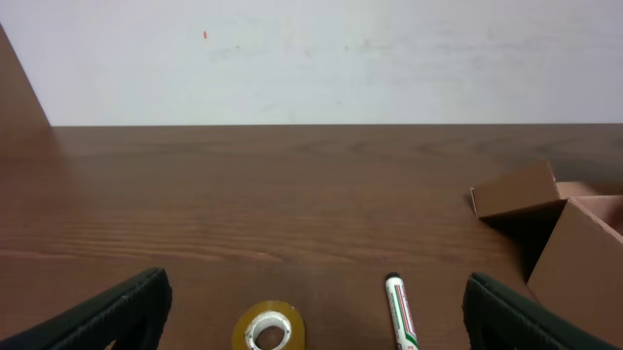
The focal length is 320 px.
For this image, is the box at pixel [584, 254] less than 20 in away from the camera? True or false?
True.
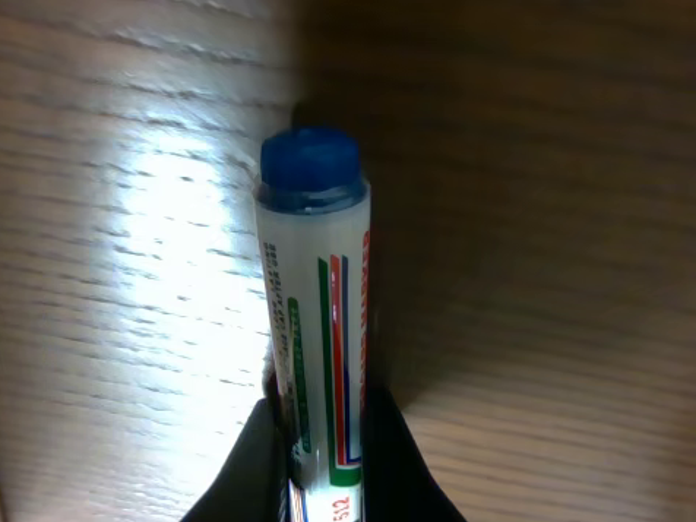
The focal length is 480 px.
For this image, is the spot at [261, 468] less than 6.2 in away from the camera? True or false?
True.
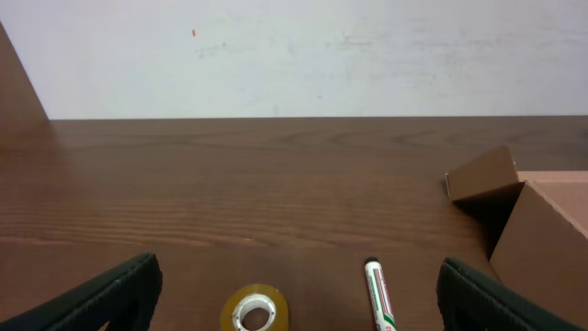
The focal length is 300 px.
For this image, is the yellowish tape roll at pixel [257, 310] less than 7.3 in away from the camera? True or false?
False.
